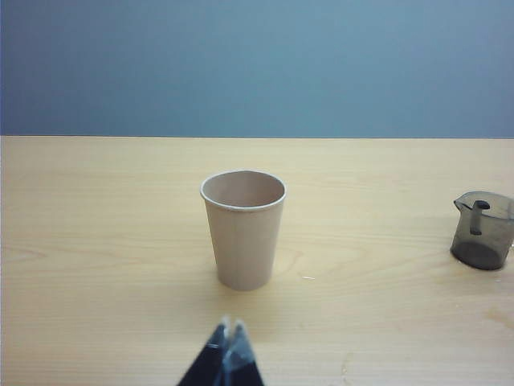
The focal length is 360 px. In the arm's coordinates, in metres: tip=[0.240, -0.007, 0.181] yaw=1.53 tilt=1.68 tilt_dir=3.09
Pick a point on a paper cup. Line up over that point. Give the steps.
Paper cup: pixel (242, 228)
Spot straight below the gripper: below the picture
Offset right in the picture ≈ -0.011 m
Offset up in the picture ≈ 0.190 m
Picture right, in the arm's axes = (cos(yaw), sin(yaw)) = (cos(1.53), sin(1.53)) = (0.041, 0.999)
Picture up, in the arm's axes = (-sin(yaw), cos(yaw)) = (-0.999, 0.041)
Move = offset right · picture right + offset up · picture up = -0.011 · (0.041, 0.999) + 0.190 · (-0.999, 0.041) = (-0.190, -0.003) m
New position = tip + move = (0.240, -0.007) + (-0.190, -0.003) = (0.050, -0.010) m
Length of the move = √((-0.190)² + (-0.003)²) = 0.190 m
Lined up before moving (within 0.02 m)? 0.190 ≥ 0.02, so no
